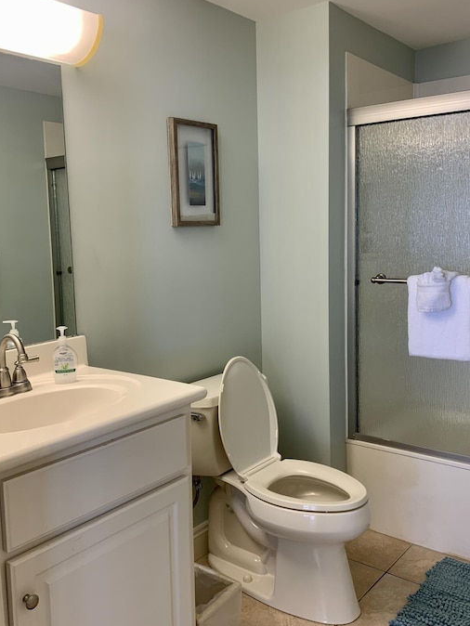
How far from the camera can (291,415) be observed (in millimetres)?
2690

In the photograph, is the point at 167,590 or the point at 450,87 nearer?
the point at 167,590

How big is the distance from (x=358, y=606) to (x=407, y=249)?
1.41 meters

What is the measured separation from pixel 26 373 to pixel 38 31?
999 mm

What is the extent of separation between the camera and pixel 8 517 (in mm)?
1210

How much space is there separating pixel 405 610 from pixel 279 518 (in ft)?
1.85

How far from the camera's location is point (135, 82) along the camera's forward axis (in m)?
2.09

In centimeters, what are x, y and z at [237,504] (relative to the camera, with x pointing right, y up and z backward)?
(1, -71, -224)

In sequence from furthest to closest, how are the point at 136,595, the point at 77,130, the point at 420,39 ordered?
the point at 420,39, the point at 77,130, the point at 136,595

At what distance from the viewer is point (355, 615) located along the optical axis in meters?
2.05

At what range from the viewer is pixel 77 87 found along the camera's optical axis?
1.92 meters

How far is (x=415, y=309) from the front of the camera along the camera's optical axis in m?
2.42

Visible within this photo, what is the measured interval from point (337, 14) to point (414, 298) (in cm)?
120

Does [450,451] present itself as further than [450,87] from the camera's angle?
No

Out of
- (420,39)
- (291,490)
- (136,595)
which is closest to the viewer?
(136,595)

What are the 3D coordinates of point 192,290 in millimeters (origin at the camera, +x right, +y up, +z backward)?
(-166, 90, -2378)

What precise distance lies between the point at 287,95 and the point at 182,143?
0.58m

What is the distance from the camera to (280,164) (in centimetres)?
260

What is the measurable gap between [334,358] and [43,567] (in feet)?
5.16

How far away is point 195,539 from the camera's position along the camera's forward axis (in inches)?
95.9

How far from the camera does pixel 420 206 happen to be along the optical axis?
2531 millimetres

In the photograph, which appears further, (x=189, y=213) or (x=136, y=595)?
(x=189, y=213)

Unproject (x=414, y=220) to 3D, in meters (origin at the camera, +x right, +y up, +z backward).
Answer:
(0.77, 0.39, -2.55)
